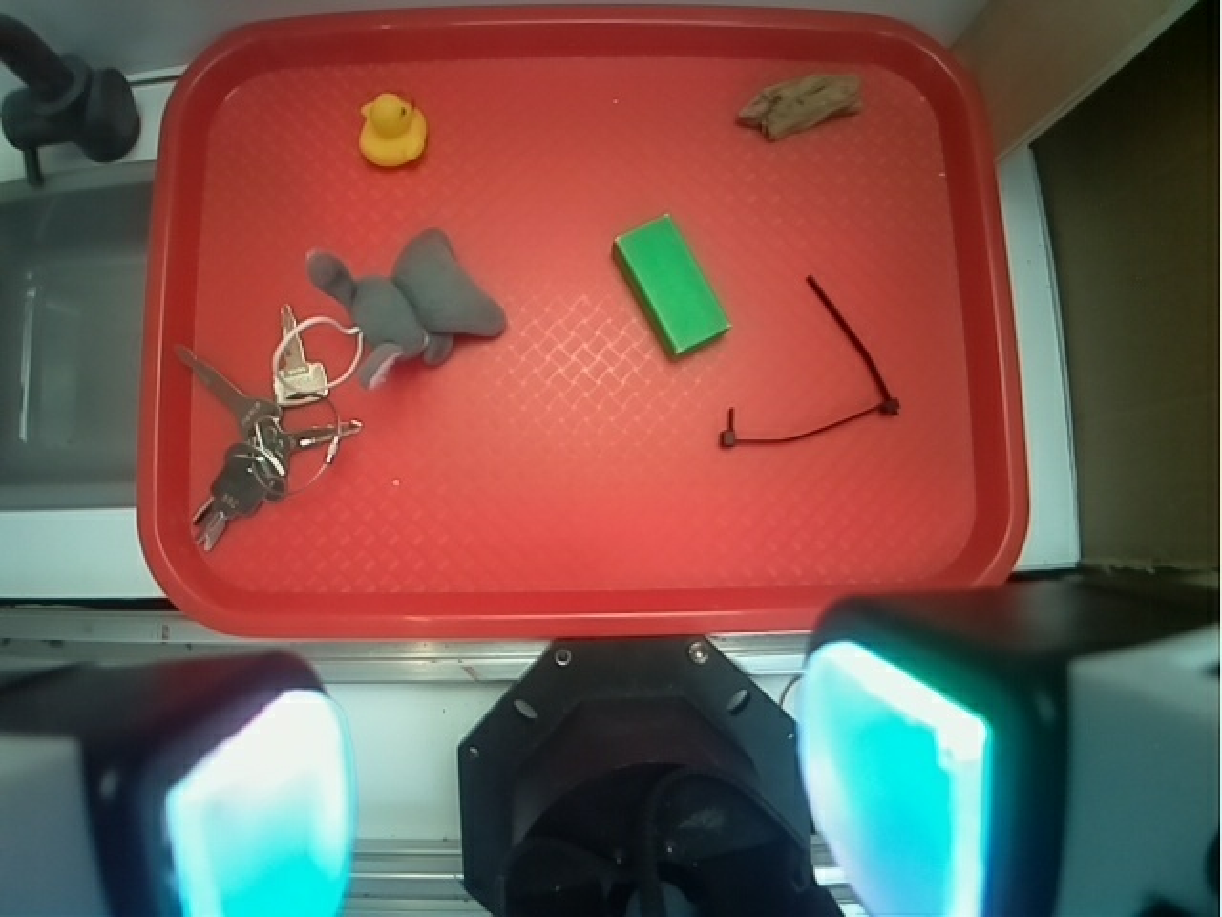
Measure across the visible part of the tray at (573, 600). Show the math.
Actual size ≈ 40.3 cm
Opposite edges: (147, 326), (1012, 317)
Size in the image = √((1012 − 147)² + (326 − 317)²) = 865 px
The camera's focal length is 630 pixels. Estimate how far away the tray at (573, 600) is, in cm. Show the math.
Depth = focal length × actual size ÷ size in the image = 630 × 40.3 ÷ 865 = 29.4 cm
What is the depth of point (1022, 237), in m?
0.312
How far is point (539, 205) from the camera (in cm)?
29.9
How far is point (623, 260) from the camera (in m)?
0.287
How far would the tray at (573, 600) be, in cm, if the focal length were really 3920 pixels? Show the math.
Depth = focal length × actual size ÷ size in the image = 3920 × 40.3 ÷ 865 = 182.6 cm
